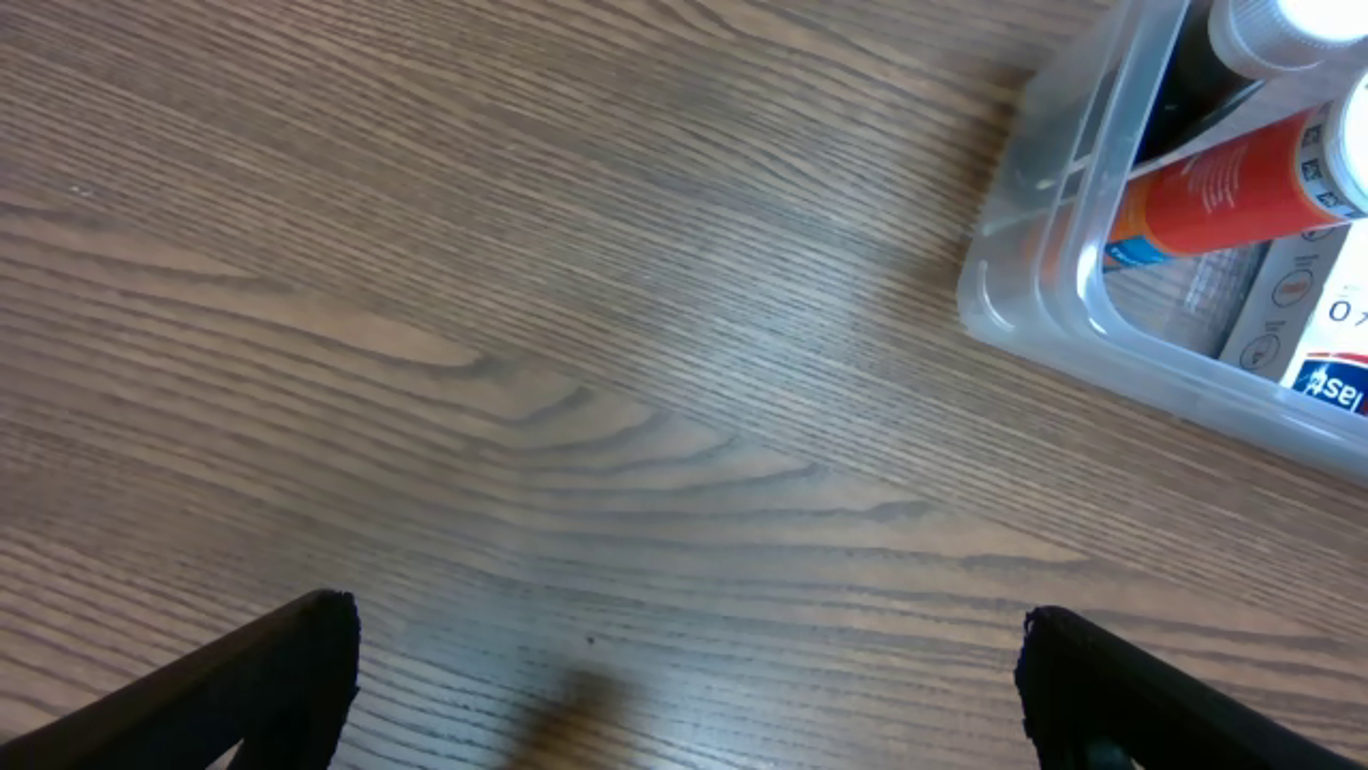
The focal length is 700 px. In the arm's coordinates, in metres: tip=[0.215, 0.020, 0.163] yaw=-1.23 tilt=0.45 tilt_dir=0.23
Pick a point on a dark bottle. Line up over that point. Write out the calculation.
Dark bottle: pixel (1251, 41)
Spot straight below the gripper: (659, 472)
Gap right in the image ~ 0.140 m
Gap up in the image ~ 0.118 m
Image right, in the arm's axes = (cos(yaw), sin(yaw)) = (cos(-1.23), sin(-1.23)) = (0.334, -0.942)
Image up, in the arm's axes = (-sin(yaw), cos(yaw)) = (0.942, 0.334)
Move = gap right * image right + gap up * image up = 0.140 * (0.334, -0.942) + 0.118 * (0.942, 0.334) = (0.158, -0.092) m
New position = tip + move = (0.215, 0.020) + (0.158, -0.092) = (0.373, -0.072) m
Length of the move = sqrt(0.158**2 + (-0.092)**2) = 0.183 m
Lined up before the move (within 0.02 m)? 0.183 >= 0.02, so no
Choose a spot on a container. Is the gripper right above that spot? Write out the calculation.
Container: pixel (1084, 321)
Spot straight below the gripper: (659, 472)
Gap right in the image ~ 0.106 m
Gap up in the image ~ 0.051 m
Image right, in the arm's axes = (cos(yaw), sin(yaw)) = (cos(-1.23), sin(-1.23)) = (0.334, -0.942)
Image up, in the arm's axes = (-sin(yaw), cos(yaw)) = (0.942, 0.334)
Move = gap right * image right + gap up * image up = 0.106 * (0.334, -0.942) + 0.051 * (0.942, 0.334) = (0.083, -0.083) m
New position = tip + move = (0.215, 0.020) + (0.083, -0.083) = (0.298, -0.063) m
Length of the move = sqrt(0.083**2 + (-0.083)**2) = 0.117 m
Lined up (within 0.02 m)? 0.117 >= 0.02, so no
